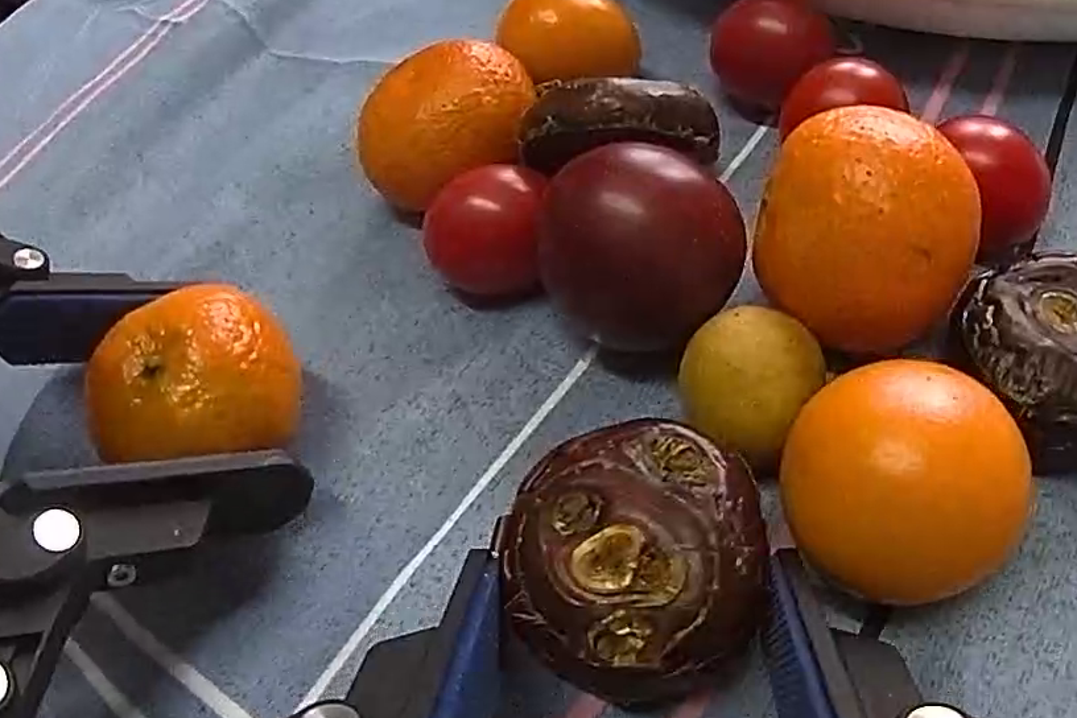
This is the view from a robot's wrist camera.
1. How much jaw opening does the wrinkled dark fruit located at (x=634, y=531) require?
Somewhere near 3.8 cm.
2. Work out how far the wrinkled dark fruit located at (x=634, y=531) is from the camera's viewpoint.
11.2 cm, roughly.
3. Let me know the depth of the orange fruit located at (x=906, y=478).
It's about 10.5 cm away.
